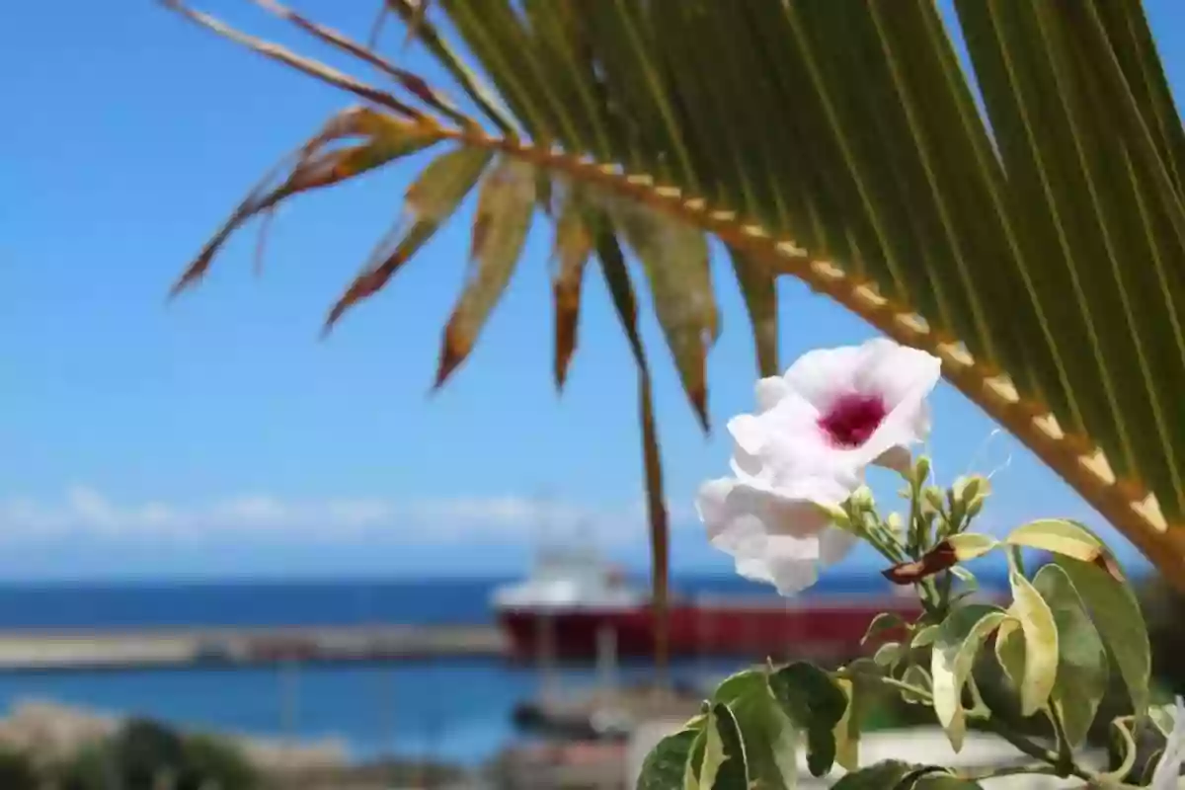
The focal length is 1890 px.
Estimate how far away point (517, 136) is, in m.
1.346
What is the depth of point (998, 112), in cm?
105.7
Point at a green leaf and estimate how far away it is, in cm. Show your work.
Location: (675, 290)
Endpoints: (647, 207), (706, 428)
Apparent span = sqrt((706 - 647)**2 + (428 - 207)**2) = 229 px
True span ~ 16.0 cm
Depth = focal length * true span / apparent span = 1890 * 16.0 / 229 = 132.1 cm
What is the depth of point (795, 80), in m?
1.128
